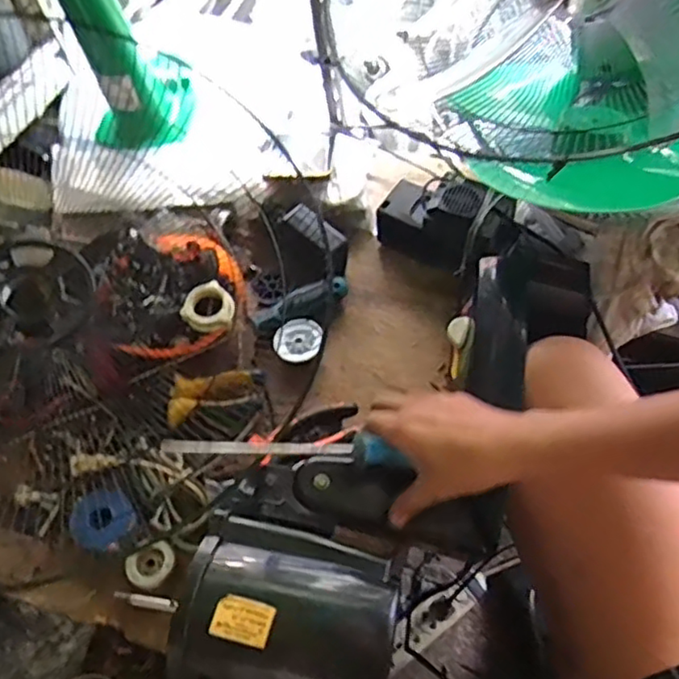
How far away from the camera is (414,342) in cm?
69.8

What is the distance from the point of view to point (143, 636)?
0.550 metres

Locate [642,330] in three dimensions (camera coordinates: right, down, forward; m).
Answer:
(0.379, -0.012, 0.768)

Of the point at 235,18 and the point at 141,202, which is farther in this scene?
the point at 235,18

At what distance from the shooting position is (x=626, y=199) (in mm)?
575

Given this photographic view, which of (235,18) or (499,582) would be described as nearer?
(499,582)

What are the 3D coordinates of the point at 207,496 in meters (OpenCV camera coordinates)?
(-0.120, 0.145, 0.587)

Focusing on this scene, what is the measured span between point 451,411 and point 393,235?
32.7cm

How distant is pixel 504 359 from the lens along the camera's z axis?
0.643 metres

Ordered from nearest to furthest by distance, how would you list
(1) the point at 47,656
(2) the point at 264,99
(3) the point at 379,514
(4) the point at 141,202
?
(3) the point at 379,514, (4) the point at 141,202, (1) the point at 47,656, (2) the point at 264,99

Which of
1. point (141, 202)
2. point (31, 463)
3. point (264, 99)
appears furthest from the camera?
point (264, 99)

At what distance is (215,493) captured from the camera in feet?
1.925

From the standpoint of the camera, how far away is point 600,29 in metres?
0.664

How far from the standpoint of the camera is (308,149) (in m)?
0.916

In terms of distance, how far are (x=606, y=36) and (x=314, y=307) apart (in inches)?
16.49

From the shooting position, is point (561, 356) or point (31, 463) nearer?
point (561, 356)

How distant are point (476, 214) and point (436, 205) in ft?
0.137

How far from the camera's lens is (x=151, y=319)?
66.2cm

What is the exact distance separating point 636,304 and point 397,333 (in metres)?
0.274

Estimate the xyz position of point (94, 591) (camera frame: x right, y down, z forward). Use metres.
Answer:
(-0.218, 0.227, 0.572)

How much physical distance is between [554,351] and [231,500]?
325mm

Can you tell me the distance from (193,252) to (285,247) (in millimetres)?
107

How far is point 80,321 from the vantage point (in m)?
0.673
